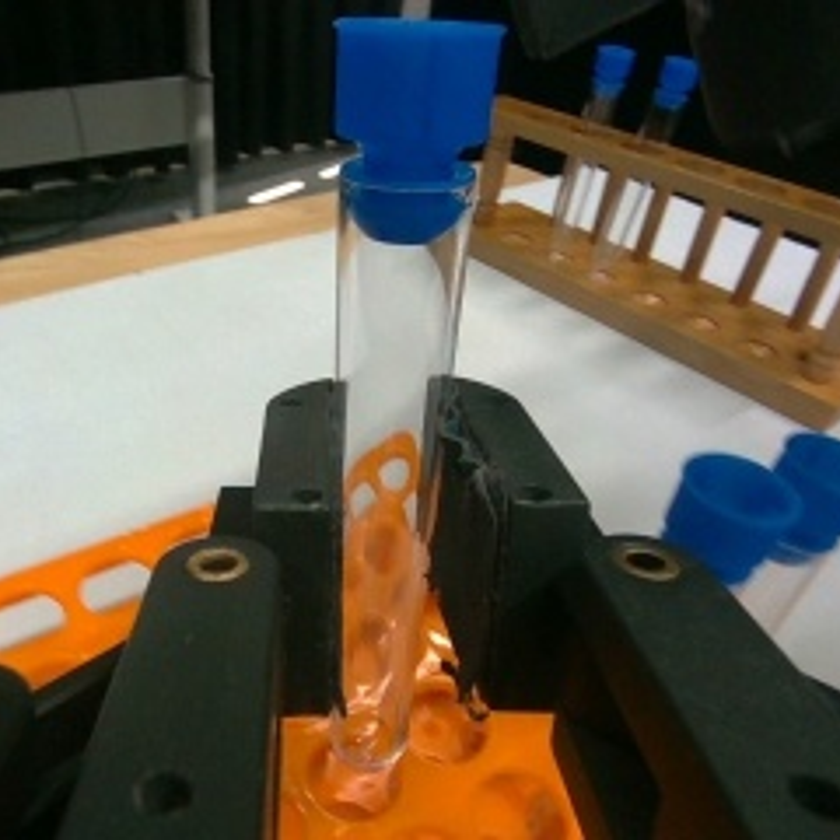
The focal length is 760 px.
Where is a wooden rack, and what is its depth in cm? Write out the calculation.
Pixel: (785, 358)
Edges: (670, 355), (730, 165)
Apparent size = sqrt((730 - 670)^2 + (355 - 165)^2) = 199 px
True size ≈ 9.1 cm
Distance = focal length * true size / apparent size = 760 * 9.1 / 199 = 34.8 cm
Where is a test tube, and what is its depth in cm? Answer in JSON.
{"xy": [617, 57], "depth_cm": 36.1}
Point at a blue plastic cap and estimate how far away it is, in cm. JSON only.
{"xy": [677, 71], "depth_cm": 35.2}
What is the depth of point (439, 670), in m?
0.169
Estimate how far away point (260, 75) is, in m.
2.313
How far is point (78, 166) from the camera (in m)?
2.136
